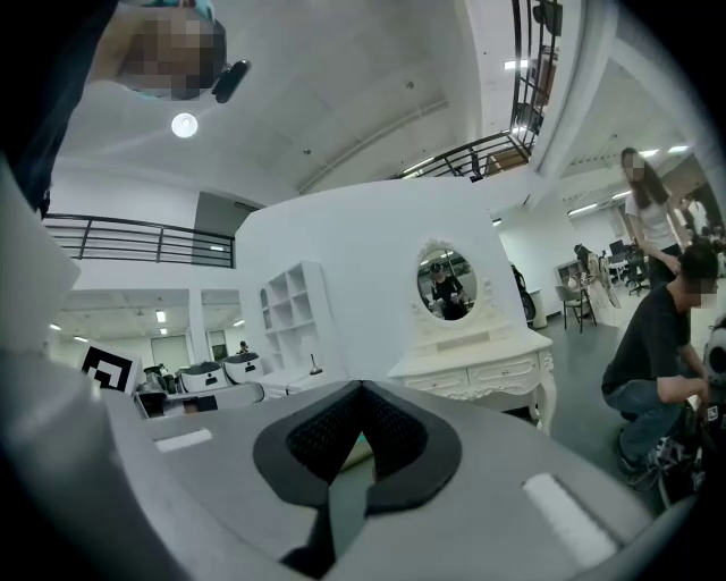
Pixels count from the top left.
Length of the straight line joining point (377, 322) and point (297, 232), in m? Return JSON.
=> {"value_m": 1.55}
Give the depth of point (438, 171) relative to the camera. I need it in m. Return JSON.
=> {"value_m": 3.04}
Of the two, point (233, 371) and point (467, 287), which is closest to the camera? Return JSON.
=> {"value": "point (467, 287)"}
What is the true 3D distance from point (438, 171) to point (467, 287), in m? Return JSON.
=> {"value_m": 3.27}
Depth of point (231, 196) from the viewer, in m? Return JSON.
=> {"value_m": 3.23}
Find the depth of point (509, 375). I need it in m. Return JSON.
=> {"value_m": 0.67}
Can you tell me which is farther away, point (297, 232) or point (377, 322)? Return JSON.
=> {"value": "point (297, 232)"}
